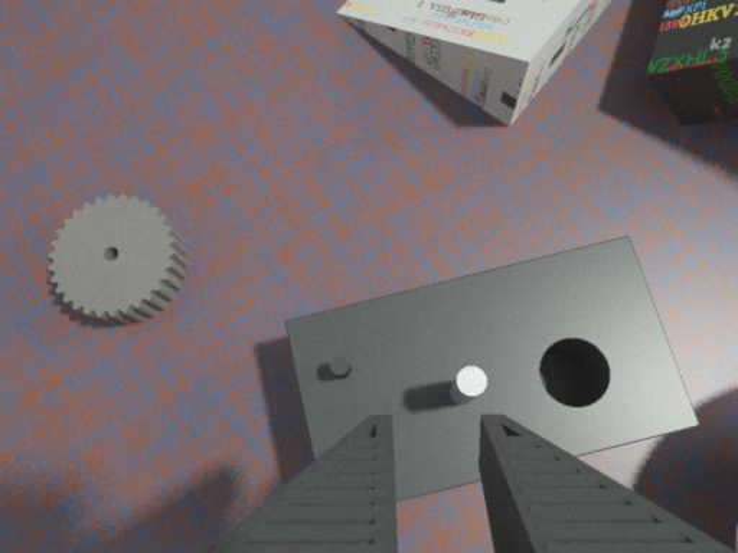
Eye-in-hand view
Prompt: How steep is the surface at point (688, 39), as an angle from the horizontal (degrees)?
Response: ~43°

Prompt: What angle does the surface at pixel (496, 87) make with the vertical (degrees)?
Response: ~0°

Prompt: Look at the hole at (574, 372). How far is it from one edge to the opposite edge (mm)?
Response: ~21 millimeters

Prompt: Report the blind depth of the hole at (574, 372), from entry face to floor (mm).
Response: ~31 millimeters

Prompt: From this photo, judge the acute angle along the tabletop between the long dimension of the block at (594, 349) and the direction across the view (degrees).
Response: ~14°

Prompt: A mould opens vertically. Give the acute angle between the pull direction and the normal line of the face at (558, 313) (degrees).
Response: ~0°

